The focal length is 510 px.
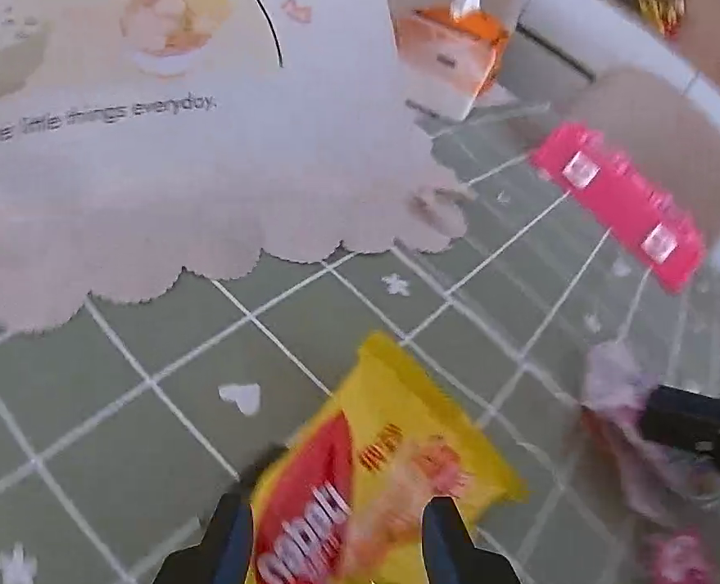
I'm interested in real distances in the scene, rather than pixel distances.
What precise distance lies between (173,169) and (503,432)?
0.178m

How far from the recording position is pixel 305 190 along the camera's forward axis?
0.237 meters

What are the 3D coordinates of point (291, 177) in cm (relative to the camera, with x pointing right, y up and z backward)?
(-3.1, 5.4, -23.0)

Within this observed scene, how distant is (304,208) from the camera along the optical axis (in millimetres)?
236

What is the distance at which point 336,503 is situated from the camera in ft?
0.455

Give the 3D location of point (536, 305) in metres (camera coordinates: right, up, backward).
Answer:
(0.101, -0.005, -0.279)

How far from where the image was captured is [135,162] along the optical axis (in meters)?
0.181

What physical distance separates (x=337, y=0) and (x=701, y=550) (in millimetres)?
345

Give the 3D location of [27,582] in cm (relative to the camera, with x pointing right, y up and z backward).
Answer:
(-9.6, -8.0, -10.3)

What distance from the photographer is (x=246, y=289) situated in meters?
0.206

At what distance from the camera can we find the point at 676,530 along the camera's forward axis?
0.209m

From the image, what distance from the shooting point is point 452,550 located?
0.087m

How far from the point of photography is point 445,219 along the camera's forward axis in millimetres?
293

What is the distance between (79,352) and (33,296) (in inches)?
1.20

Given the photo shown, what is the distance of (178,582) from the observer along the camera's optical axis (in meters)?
0.073

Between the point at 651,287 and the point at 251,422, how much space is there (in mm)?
354

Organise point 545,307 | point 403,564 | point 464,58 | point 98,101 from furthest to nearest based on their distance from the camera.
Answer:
point 464,58
point 545,307
point 98,101
point 403,564

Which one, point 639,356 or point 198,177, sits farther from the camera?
point 639,356

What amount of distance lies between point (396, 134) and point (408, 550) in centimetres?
20.7

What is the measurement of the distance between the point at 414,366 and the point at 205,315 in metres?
0.083

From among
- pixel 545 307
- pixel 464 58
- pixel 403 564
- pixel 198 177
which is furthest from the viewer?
pixel 464 58

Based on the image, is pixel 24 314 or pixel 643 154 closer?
pixel 24 314

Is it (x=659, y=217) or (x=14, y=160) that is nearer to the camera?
(x=14, y=160)
